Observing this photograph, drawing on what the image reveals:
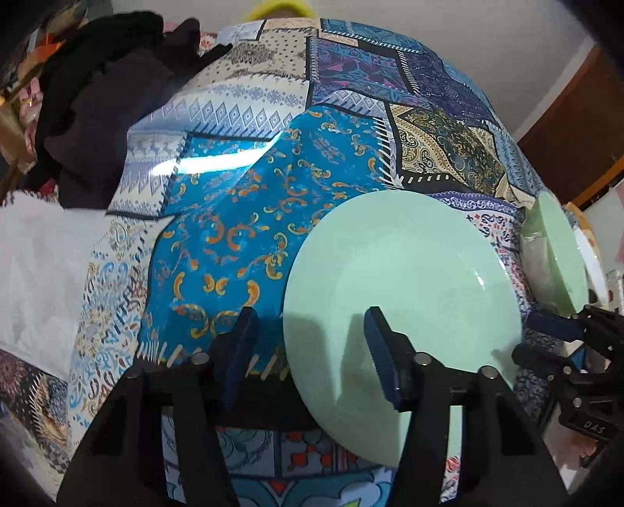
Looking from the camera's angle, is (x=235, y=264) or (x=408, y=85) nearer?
(x=235, y=264)

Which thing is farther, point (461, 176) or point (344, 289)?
point (461, 176)

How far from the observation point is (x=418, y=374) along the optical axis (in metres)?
0.068

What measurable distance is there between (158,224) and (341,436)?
23.1cm

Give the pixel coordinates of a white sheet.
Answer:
(38, 273)

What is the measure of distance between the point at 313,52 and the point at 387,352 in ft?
1.580

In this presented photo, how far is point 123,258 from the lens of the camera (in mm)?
187

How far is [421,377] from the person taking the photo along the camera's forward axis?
0.218 feet

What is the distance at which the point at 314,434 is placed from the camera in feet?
0.315

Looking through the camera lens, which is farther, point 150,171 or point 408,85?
point 408,85

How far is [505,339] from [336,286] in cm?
14.1

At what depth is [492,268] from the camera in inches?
6.06

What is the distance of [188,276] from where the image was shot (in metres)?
0.123

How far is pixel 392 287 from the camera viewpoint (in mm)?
144

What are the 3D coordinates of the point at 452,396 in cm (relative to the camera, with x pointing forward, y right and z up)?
(6.1, 4.8, -5.0)

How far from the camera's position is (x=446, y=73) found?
36.6 centimetres

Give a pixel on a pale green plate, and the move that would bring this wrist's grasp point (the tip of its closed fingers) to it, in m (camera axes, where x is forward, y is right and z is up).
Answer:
[401,296], offset (0.012, 0.057, 0.007)

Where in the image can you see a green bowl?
(557,254)

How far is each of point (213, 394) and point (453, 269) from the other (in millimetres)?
171

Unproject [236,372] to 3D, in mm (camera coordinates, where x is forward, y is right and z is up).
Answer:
(79, -29, -45)
